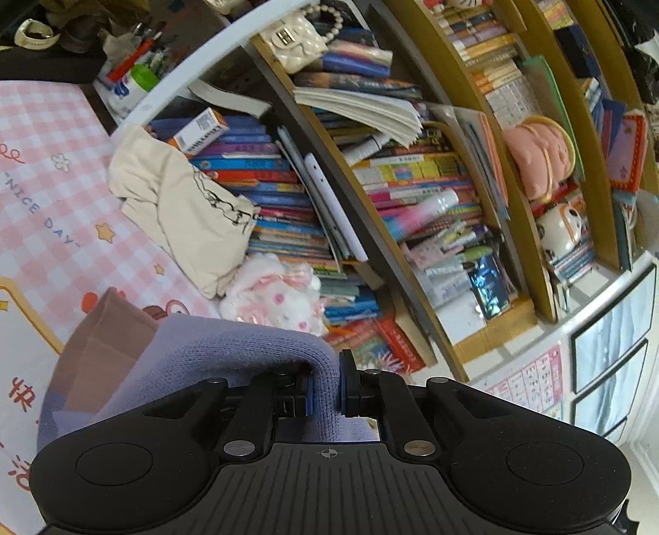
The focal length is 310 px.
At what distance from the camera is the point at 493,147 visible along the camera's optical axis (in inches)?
18.06

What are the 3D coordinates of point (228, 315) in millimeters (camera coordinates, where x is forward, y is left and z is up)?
(521, 181, -56)

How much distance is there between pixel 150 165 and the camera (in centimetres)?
44.1

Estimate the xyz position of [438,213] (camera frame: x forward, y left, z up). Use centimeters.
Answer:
(57.7, -21.3, 14.0)

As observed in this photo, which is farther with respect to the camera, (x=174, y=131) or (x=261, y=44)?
(x=174, y=131)

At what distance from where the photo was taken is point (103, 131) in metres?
0.41

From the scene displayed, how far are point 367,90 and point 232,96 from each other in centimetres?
25.0

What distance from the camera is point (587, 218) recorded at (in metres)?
0.62

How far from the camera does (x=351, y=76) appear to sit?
48.5 centimetres

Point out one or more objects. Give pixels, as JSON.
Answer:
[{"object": "pink checked tablecloth", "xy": [53, 136]}]

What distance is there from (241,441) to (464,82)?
0.62 m

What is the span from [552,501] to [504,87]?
754mm

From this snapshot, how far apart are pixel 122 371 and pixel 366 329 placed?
0.55 m

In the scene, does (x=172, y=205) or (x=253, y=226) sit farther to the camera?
(x=253, y=226)

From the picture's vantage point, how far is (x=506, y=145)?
0.48 metres

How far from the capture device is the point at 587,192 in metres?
0.57

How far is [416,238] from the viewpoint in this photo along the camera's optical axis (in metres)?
0.64

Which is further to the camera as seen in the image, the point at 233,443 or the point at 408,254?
the point at 408,254
